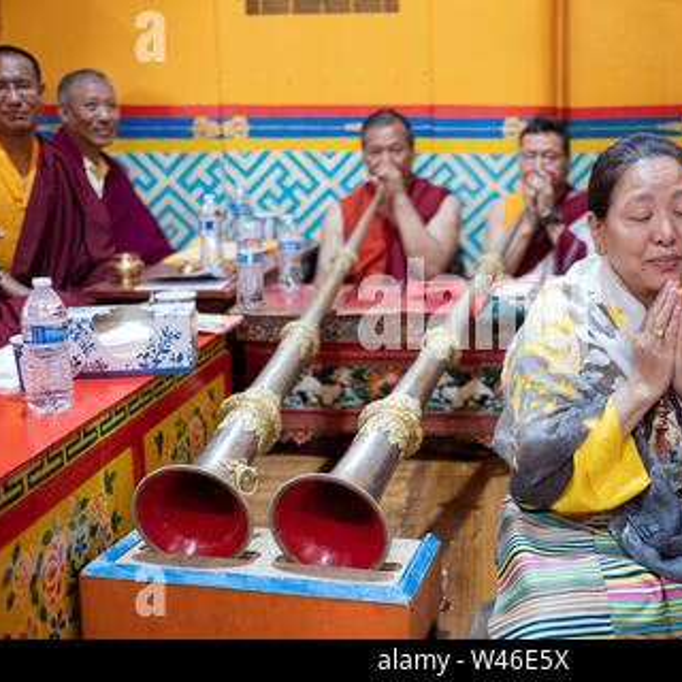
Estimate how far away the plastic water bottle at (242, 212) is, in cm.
459.6
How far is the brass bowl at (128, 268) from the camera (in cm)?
381.1
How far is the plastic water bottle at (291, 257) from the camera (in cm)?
404.3
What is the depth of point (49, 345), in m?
2.04
